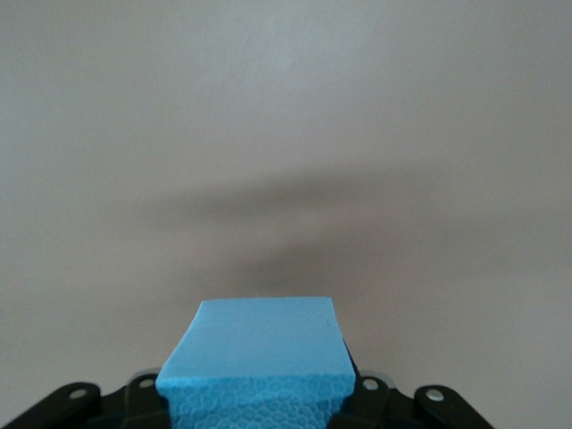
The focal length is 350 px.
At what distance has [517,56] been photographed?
0.263 meters

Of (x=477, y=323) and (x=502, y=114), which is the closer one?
(x=502, y=114)

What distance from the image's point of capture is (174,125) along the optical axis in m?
0.275

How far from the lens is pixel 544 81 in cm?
27.0

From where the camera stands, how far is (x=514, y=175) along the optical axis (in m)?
0.293

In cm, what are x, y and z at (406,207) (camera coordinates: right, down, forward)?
(10.2, -0.9, 30.0)

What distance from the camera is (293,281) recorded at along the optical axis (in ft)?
1.053

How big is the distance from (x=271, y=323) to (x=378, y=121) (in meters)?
0.194

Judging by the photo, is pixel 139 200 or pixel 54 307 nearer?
pixel 139 200

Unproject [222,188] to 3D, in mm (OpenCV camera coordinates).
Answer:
(-55, -25, 291)

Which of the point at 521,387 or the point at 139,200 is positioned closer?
the point at 139,200

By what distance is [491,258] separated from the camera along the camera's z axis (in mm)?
318

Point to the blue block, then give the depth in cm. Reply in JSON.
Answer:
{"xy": [260, 358], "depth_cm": 11.8}

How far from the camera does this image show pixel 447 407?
10.0cm

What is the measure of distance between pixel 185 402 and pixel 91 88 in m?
0.253

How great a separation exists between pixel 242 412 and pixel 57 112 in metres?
0.274

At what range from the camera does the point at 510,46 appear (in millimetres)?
261

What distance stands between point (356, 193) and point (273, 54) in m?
0.128
